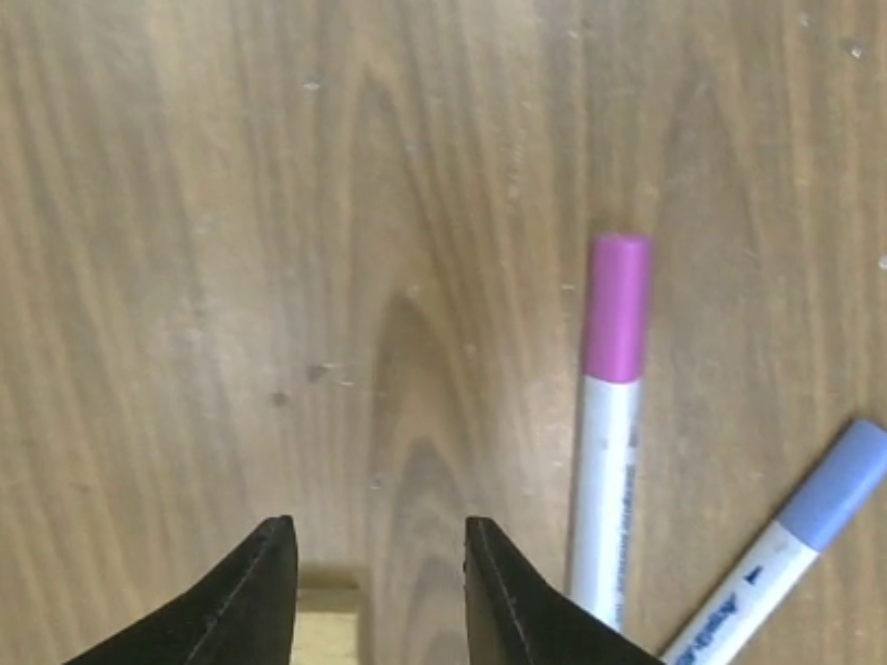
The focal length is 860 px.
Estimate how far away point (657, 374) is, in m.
0.193
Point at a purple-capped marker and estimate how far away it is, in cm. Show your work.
Pixel: (616, 311)
Edge pixels: (579, 430), (636, 434)
Span in pixels = √((636 - 579)² + (434 - 430)²) = 57 px
Physical span ≈ 1.2 cm
Distance = focal length × physical span / span in pixels = 860 × 1.2 / 57 = 18.1 cm
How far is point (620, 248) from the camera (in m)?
0.176
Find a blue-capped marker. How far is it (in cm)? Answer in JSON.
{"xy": [864, 453], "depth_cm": 19.0}
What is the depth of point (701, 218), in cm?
18.2
